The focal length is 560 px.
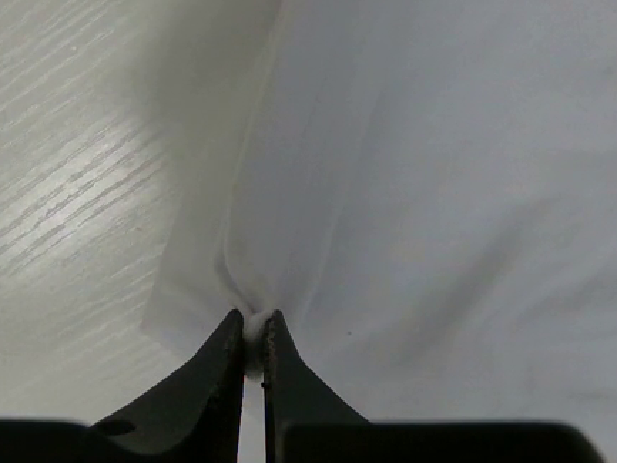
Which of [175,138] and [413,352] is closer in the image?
[175,138]

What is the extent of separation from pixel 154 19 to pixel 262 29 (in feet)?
0.100

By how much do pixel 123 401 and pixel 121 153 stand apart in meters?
0.088

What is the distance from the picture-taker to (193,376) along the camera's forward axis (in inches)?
3.73

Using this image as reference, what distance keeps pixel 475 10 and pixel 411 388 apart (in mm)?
126

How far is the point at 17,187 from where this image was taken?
6.50 inches

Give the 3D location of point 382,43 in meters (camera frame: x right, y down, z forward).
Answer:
(0.022, -0.056, 0.169)

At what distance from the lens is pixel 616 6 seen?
174 mm

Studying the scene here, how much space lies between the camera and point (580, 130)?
7.20 inches

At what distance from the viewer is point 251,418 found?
3.06 inches

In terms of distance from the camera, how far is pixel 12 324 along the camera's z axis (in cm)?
17.7

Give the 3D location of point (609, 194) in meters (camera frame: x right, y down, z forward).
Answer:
(0.099, -0.012, 0.190)

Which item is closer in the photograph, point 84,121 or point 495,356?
point 84,121

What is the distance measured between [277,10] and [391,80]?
0.130ft

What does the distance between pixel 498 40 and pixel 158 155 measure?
0.354 feet

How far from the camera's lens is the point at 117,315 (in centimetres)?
18.2

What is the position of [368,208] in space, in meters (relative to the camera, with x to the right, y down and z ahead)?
(0.019, -0.007, 0.180)

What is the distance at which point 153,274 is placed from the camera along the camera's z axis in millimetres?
180

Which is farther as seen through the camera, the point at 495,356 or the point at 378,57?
the point at 495,356

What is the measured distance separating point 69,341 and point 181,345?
0.038 metres

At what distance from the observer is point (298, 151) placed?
173 mm
